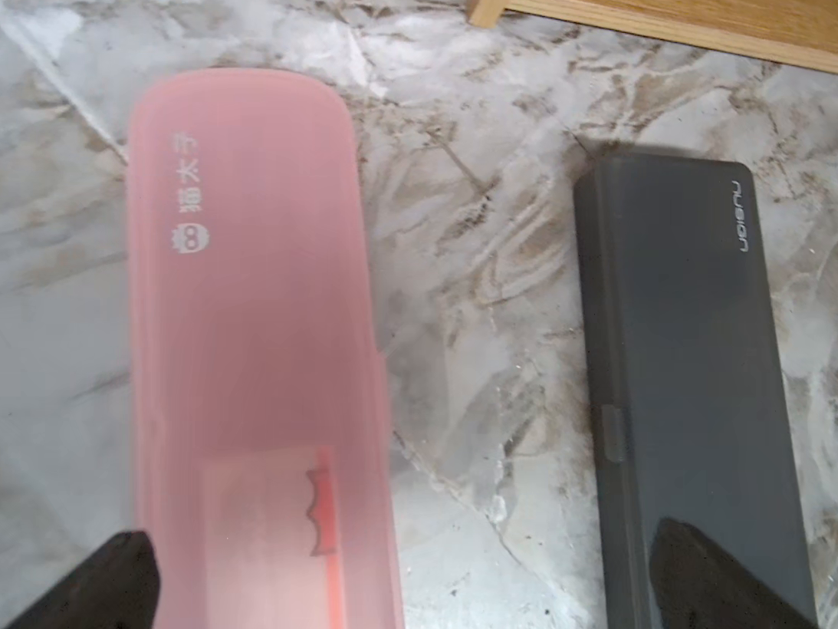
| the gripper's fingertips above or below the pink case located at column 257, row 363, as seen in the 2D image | Below. |
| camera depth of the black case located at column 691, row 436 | 18.2 cm. |
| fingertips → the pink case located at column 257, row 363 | 8.1 cm. |
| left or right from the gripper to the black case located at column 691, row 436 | Right. |
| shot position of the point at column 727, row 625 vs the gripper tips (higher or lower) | Lower. |
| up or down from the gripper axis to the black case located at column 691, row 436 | Down. |
